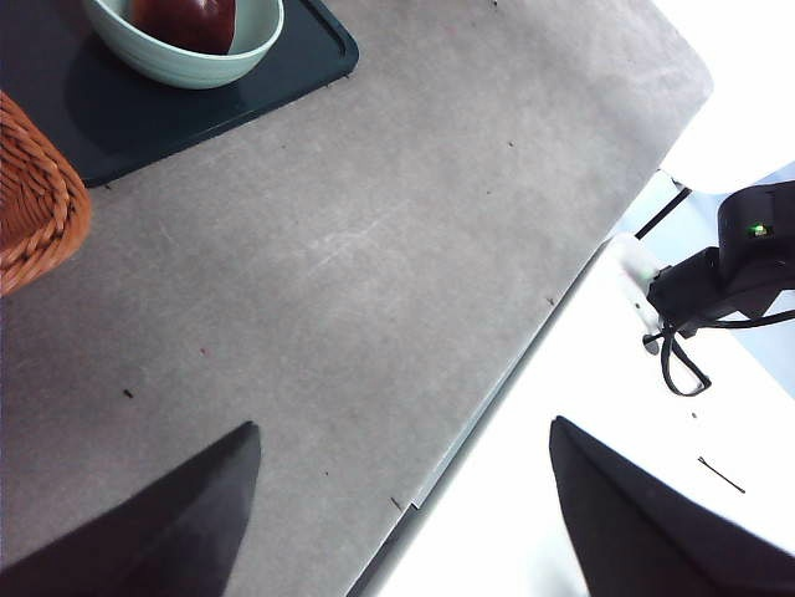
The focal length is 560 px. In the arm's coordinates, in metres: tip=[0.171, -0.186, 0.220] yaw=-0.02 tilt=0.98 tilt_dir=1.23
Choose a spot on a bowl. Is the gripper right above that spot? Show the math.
Bowl: at (178, 67)
Spot straight below the gripper: (237, 553)
Gap right in the image ~ -0.082 m
Gap up in the image ~ 0.250 m
Image right, in the arm's axes = (cos(yaw), sin(yaw)) = (cos(-0.02), sin(-0.02)) = (1.000, -0.020)
Image up, in the arm's axes = (-sin(yaw), cos(yaw)) = (0.020, 1.000)
Move = gap right * image right + gap up * image up = -0.082 * (1.000, -0.020) + 0.250 * (0.020, 1.000) = (-0.077, 0.252) m
New position = tip + move = (0.171, -0.186) + (-0.077, 0.252) = (0.094, 0.066) m
Distance to move = sqrt((-0.077)**2 + 0.252**2) = 0.264 m
Lined up (within 0.02 m)? 0.264 >= 0.02, so no
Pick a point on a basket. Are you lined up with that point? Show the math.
Basket: at (45, 204)
Spot straight below the gripper: (237, 553)
Gap right in the image ~ -0.115 m
Gap up in the image ~ 0.127 m
Image right, in the arm's axes = (cos(yaw), sin(yaw)) = (cos(-0.02), sin(-0.02)) = (1.000, -0.020)
Image up, in the arm's axes = (-sin(yaw), cos(yaw)) = (0.020, 1.000)
Move = gap right * image right + gap up * image up = -0.115 * (1.000, -0.020) + 0.127 * (0.020, 1.000) = (-0.112, 0.129) m
New position = tip + move = (0.171, -0.186) + (-0.112, 0.129) = (0.059, -0.057) m
Distance to move = sqrt((-0.112)**2 + 0.129**2) = 0.171 m
Lined up (within 0.02 m)? 0.171 >= 0.02, so no
